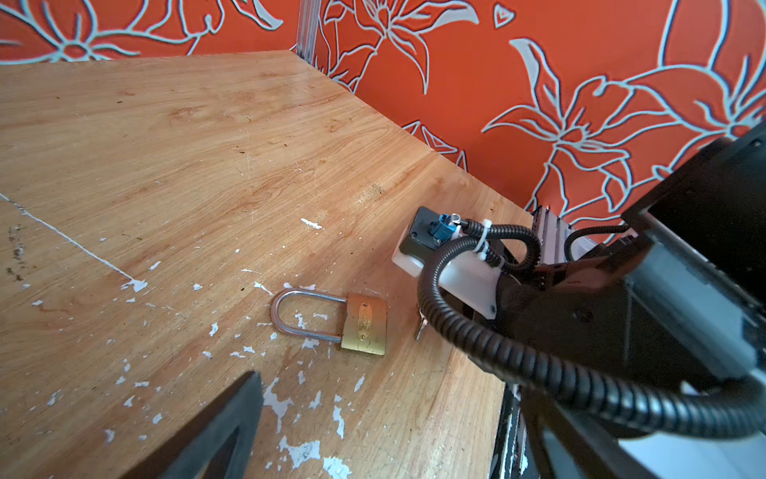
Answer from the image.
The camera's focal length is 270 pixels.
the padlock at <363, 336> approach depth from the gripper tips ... 0.133 m
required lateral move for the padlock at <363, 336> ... Left
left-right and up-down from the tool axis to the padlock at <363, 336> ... 0.023 m to the left / 0.119 m down
